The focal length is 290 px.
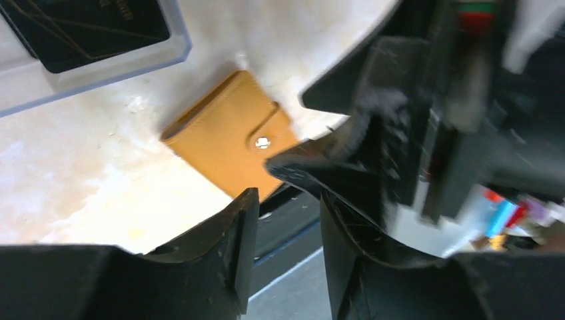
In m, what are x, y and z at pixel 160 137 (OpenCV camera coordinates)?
(-0.090, -0.016, 0.203)

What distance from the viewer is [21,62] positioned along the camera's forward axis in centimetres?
14.5

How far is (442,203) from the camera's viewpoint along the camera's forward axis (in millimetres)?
110

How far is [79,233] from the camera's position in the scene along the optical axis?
0.684 feet

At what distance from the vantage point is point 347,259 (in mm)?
77

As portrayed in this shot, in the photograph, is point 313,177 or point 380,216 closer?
point 380,216

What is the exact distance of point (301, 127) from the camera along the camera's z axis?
0.268 metres

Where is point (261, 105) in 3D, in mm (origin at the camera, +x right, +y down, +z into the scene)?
(-19, -40, 214)

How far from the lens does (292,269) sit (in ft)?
1.244

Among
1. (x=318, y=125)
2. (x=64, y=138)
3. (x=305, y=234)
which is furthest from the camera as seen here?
(x=305, y=234)

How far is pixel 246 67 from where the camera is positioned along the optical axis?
0.210 m

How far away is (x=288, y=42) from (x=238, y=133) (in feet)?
0.258

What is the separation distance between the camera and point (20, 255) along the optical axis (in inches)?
1.31

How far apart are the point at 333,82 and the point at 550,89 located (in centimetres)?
10.5

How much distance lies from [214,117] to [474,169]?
156 millimetres

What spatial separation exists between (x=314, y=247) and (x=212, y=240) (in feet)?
1.043

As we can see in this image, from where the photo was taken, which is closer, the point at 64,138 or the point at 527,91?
the point at 527,91
